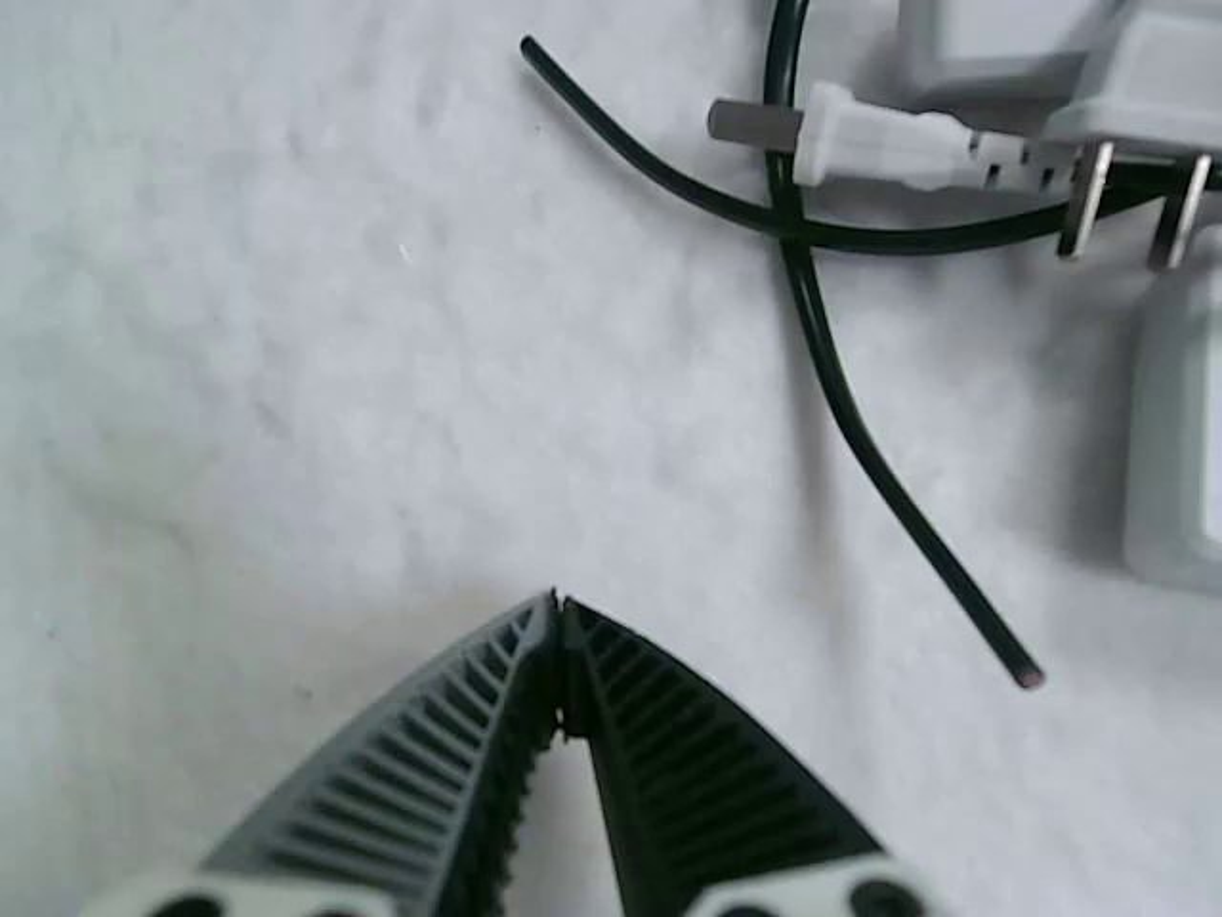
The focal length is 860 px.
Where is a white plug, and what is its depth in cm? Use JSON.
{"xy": [888, 144], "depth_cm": 12.6}
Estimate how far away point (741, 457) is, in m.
0.142
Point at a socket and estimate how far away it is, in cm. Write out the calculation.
Position in the image: (1175, 440)
Edge pixels: (1171, 272), (1171, 585)
Apparent size = 585 - 272 = 313 px
Real size ~ 4.6 cm
Depth = focal length * real size / apparent size = 860 * 4.6 / 313 = 12.6 cm
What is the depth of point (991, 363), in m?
0.138
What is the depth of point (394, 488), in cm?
15.1
